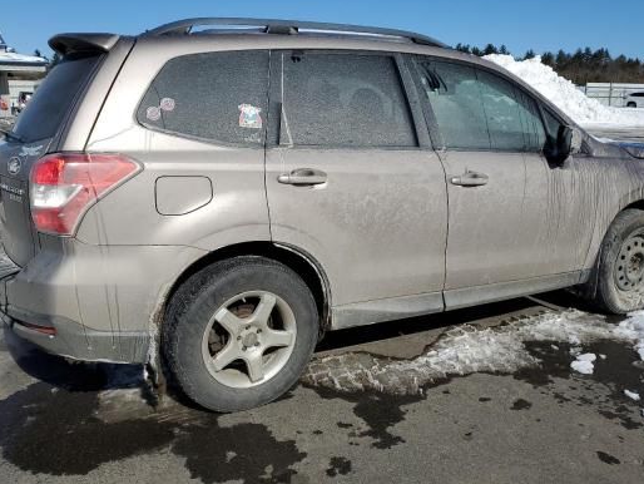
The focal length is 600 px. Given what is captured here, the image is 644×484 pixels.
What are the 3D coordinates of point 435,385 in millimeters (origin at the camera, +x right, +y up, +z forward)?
(664, -840, 3517)

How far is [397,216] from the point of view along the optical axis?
11.1 feet

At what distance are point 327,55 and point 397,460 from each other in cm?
215

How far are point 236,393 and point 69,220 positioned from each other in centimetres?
121

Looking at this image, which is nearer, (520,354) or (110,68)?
(110,68)

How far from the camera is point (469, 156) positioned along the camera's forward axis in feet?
11.9

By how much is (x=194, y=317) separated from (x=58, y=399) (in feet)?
3.54

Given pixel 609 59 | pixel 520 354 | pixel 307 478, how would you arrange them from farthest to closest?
pixel 609 59 → pixel 520 354 → pixel 307 478

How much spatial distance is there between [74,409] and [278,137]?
182cm

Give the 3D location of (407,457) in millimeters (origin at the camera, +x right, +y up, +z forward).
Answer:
(405, -1012, 2832)

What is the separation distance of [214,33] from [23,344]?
2.50m

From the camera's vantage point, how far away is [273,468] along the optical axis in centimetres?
275

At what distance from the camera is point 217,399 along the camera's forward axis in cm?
313

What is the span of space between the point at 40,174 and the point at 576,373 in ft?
10.5

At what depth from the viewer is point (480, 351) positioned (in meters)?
3.96

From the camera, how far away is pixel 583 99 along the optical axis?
117 feet

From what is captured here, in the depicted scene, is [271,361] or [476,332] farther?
[476,332]

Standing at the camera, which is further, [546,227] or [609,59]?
[609,59]

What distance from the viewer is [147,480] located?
2.67m

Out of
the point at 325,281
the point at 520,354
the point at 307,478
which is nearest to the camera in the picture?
the point at 307,478

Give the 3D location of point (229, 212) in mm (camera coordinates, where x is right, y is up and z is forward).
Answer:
(-445, 142, 2935)

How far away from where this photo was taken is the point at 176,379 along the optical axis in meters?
3.04

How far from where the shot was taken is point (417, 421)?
3132 mm
